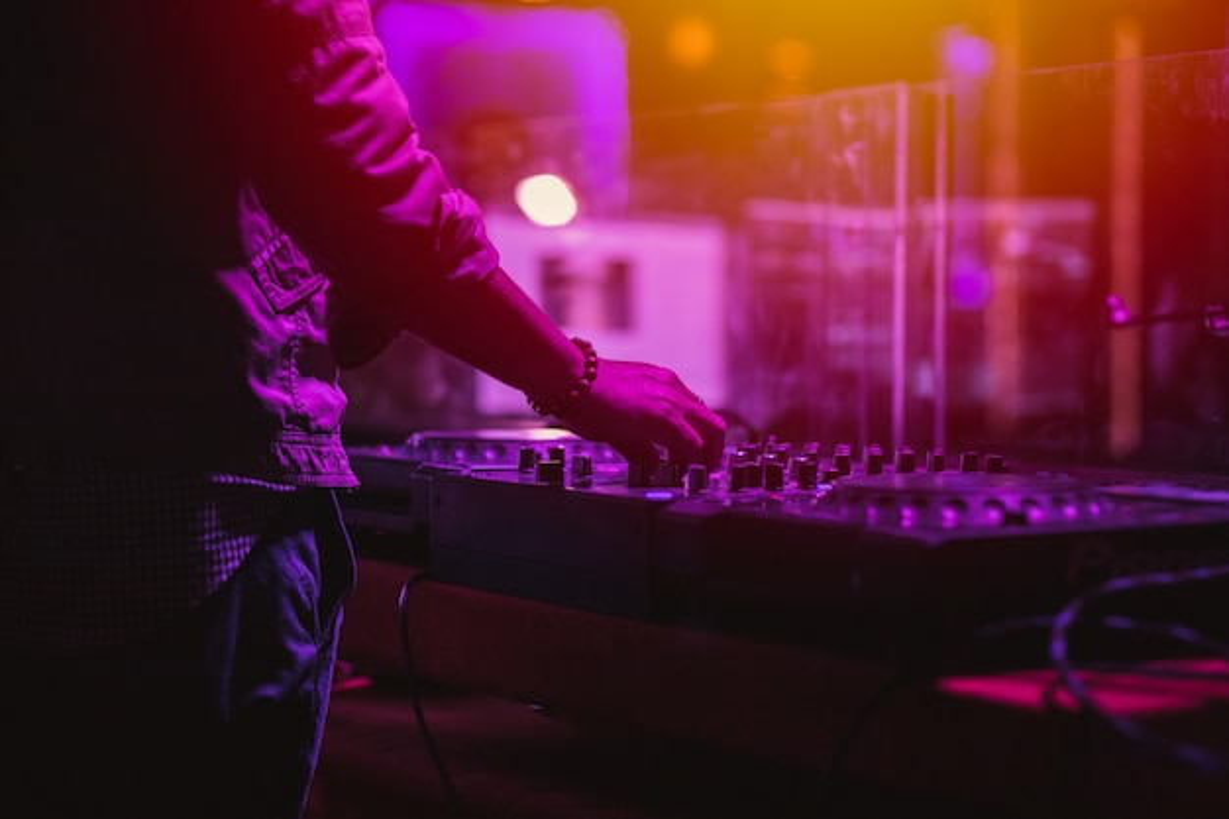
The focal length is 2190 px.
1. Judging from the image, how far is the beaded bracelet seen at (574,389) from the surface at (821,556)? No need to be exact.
0.3 meters
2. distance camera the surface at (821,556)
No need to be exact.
1.6 meters
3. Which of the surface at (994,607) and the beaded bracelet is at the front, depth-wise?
The surface at (994,607)
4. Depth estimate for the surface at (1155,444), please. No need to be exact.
2.4 meters
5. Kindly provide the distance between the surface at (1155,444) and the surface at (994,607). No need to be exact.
0.9 meters
